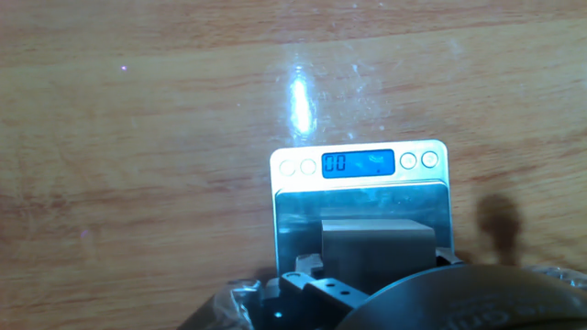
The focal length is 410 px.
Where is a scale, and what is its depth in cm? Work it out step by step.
Location: (368, 182)
Edge pixels: (273, 212), (449, 200)
Size in the image = √((449 − 273)² + (212 − 200)²) = 176 px
Actual size ≈ 10.4 cm
Distance from the camera = focal length × actual size / size in the image = 410 × 10.4 / 176 = 24.2 cm
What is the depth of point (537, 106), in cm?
25.5
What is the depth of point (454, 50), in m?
0.26
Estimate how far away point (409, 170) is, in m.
0.25
